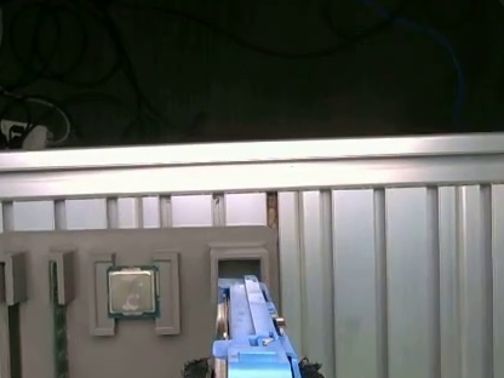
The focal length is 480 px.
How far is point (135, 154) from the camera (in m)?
0.356
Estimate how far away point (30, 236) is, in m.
0.352
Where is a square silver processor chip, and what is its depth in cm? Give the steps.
Location: (132, 297)
Endpoints: (108, 291), (156, 291)
Span in the image = 156 − 108 = 48 px
True span ≈ 3.5 cm
Distance from the camera = focal length × true span ÷ span in the image = 480 × 3.5 ÷ 48 = 35.0 cm
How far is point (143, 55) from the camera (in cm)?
117.4
